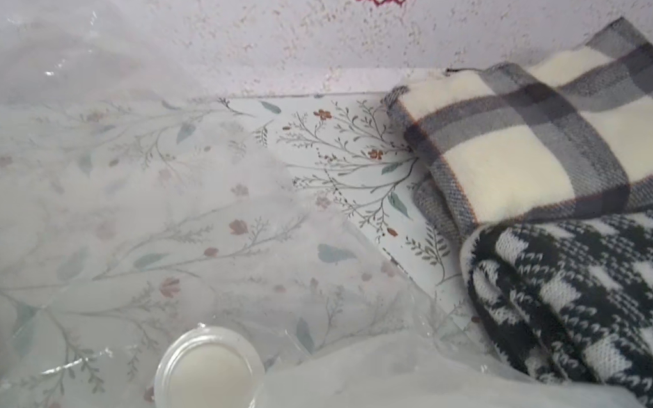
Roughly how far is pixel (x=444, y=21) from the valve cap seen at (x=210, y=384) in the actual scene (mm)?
455 mm.
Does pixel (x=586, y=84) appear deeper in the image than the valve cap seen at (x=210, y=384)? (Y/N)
Y.
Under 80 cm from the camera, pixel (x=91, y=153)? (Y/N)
Y.
